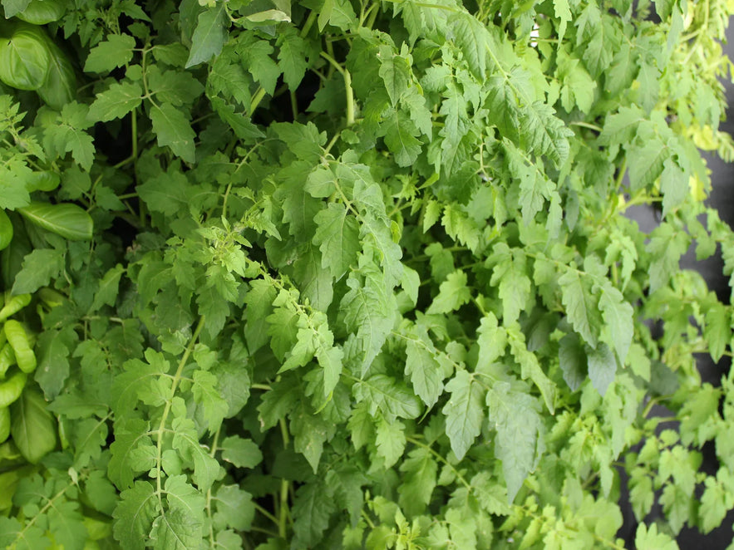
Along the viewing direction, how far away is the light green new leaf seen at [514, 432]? 76.5 cm
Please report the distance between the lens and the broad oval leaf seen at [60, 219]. 78.1 cm
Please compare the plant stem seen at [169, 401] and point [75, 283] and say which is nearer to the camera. the plant stem seen at [169, 401]
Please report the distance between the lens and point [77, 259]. 80.4 cm
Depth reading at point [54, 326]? 80.6 cm
